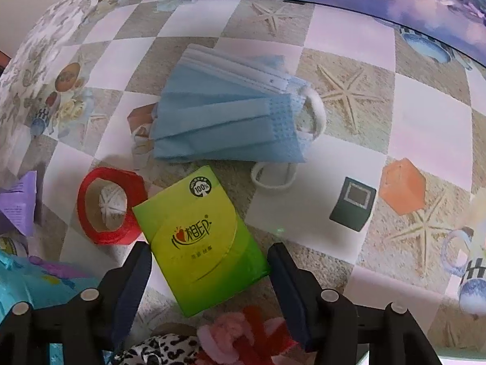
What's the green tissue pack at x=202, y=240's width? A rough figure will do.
5 cm.
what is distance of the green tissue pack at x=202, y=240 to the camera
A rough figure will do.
11 cm.
